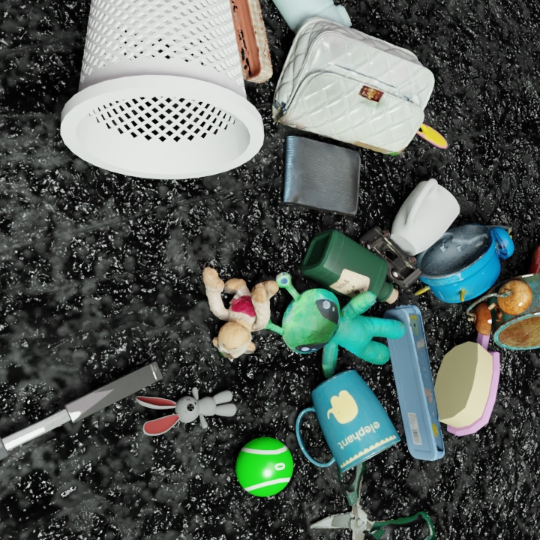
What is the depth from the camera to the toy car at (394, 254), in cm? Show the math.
Opposite edges: (366, 232), (415, 281)
Real span across the line of sight ≈ 9.3 cm
Span in the image = √((415 - 366)² + (281 - 232)²) = 69 px
Focal length ≈ 690 px
Distance from the camera = focal length · real span / span in the image = 690 · 9.3 / 69 = 93.0 cm
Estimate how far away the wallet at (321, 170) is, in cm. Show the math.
Opposite edges: (288, 136), (354, 214)
Real span across the line of sight ≈ 13.4 cm
Span in the image = √((354 - 288)² + (214 - 136)²) = 102 px
Distance from the camera = focal length · real span / span in the image = 690 · 13.4 / 102 = 90.6 cm
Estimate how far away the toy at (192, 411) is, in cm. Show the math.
Opposite edges: (143, 424), (237, 410)
Real span across the line of sight ≈ 10.4 cm
Span in the image = √((237 - 143)² + (424 - 410)²) = 95 px
Distance from the camera = focal length · real span / span in the image = 690 · 10.4 / 95 = 75.5 cm
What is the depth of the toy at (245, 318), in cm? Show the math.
Opposite edges: (231, 278), (231, 360)
Real span across the line of sight ≈ 9.3 cm
Span in the image = 360 - 278 = 82 px
Distance from the camera = focal length · real span / span in the image = 690 · 9.3 / 82 = 78.3 cm
